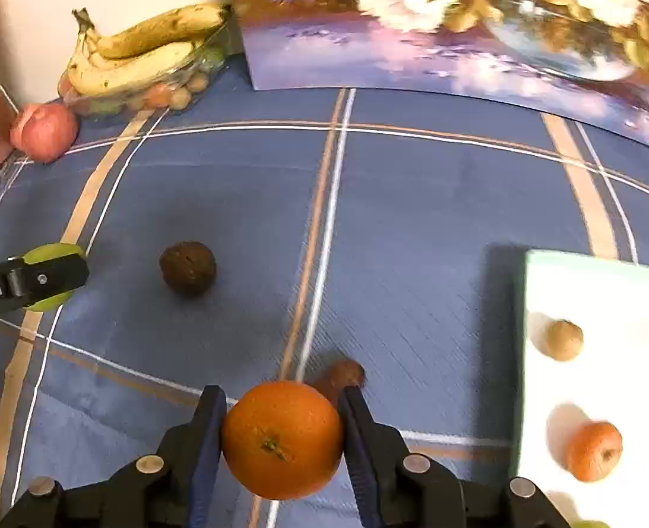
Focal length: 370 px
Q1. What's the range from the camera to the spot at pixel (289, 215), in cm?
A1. 25.0 cm

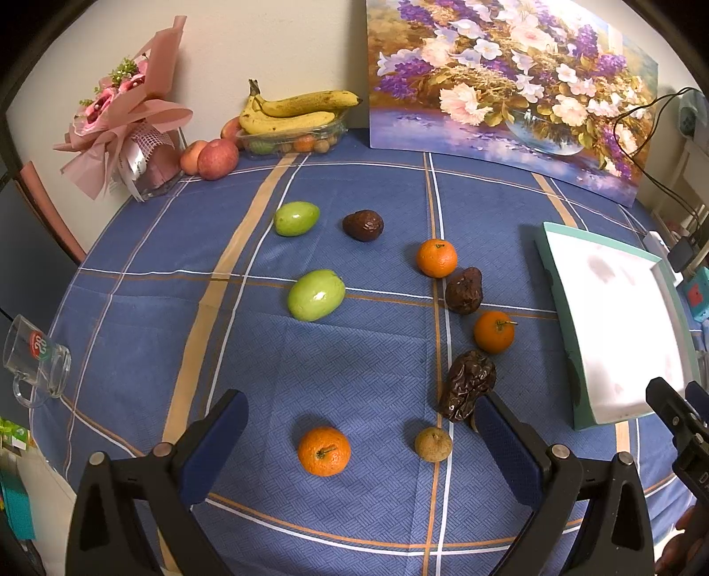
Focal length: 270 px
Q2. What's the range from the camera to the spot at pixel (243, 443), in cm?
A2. 18.5 cm

